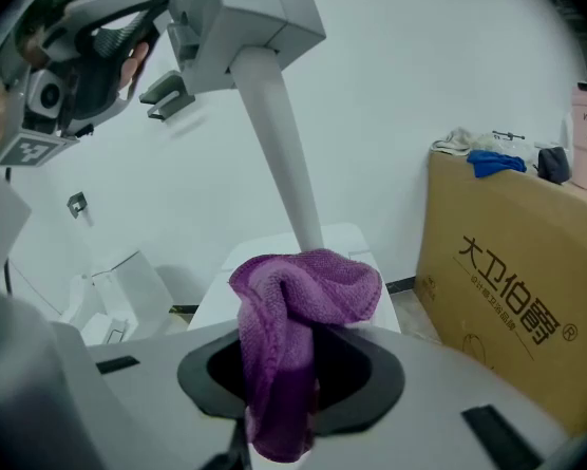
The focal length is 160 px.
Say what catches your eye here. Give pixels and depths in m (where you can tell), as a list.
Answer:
- purple cloth [300,312]: 0.083 m
- white platform [352,242]: 0.389 m
- white rod [282,153]
- large cardboard box [515,289]

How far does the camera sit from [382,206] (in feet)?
1.604

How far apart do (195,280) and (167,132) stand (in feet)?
2.052

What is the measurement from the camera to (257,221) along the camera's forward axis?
52.6cm

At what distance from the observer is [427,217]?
47.8 cm

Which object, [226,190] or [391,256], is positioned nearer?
[226,190]

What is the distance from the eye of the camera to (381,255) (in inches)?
22.76

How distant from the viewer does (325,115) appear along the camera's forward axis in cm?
37.6

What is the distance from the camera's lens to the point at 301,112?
0.376m

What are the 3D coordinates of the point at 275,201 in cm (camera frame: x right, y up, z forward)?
(-5.8, 10.6, 49.4)

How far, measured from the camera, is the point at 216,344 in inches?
2.41

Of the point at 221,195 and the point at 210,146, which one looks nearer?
the point at 210,146

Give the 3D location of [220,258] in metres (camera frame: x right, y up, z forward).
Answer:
(-0.295, -0.092, 0.605)

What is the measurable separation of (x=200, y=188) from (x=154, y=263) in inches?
20.86

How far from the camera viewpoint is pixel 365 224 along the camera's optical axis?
52.1 centimetres

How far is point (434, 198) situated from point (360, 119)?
1.114 feet

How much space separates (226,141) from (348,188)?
393 millimetres

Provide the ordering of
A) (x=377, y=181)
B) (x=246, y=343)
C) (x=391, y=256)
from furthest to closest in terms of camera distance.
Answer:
(x=391, y=256) > (x=377, y=181) > (x=246, y=343)
